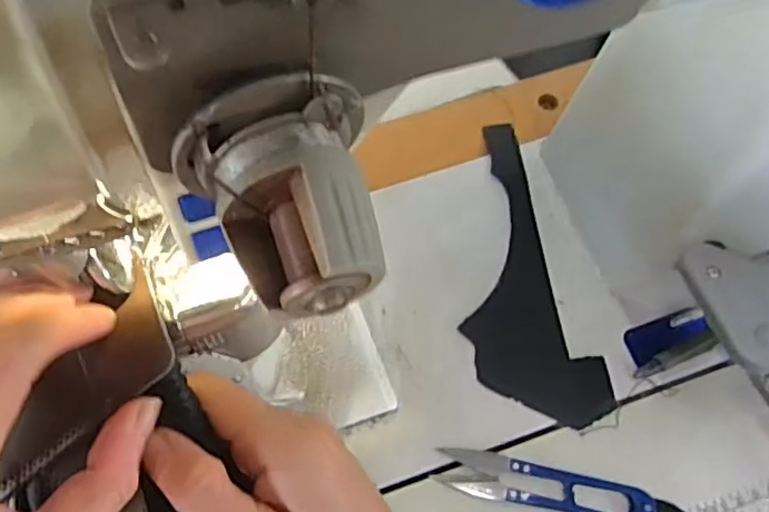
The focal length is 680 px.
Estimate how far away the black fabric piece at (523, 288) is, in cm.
42.8
